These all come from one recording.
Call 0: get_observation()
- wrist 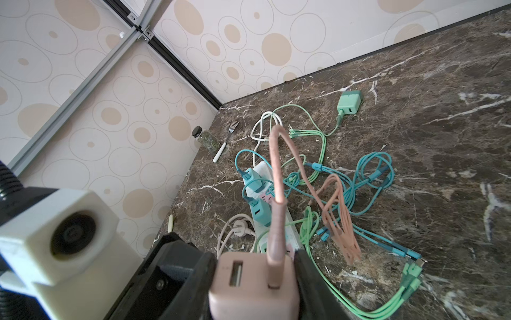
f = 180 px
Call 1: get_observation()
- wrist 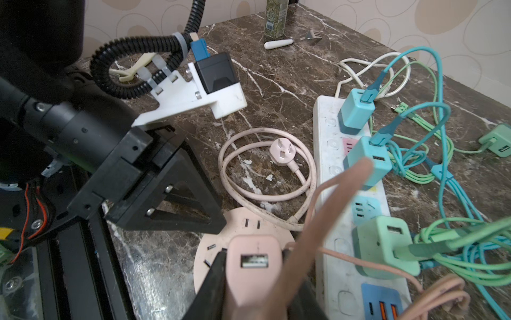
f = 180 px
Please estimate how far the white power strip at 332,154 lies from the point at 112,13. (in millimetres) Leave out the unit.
554
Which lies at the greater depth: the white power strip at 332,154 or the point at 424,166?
point at 424,166
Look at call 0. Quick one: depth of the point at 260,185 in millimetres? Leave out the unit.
415
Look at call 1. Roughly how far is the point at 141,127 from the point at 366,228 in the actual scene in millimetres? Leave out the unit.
199
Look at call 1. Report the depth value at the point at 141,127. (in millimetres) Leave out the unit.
121
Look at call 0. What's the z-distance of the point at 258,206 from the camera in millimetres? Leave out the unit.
352
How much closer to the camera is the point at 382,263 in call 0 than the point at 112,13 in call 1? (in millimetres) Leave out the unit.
150
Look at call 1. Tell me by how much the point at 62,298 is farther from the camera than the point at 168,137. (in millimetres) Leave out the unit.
22
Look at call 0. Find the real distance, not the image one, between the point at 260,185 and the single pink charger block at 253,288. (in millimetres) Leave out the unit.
345
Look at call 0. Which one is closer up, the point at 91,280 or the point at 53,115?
point at 91,280
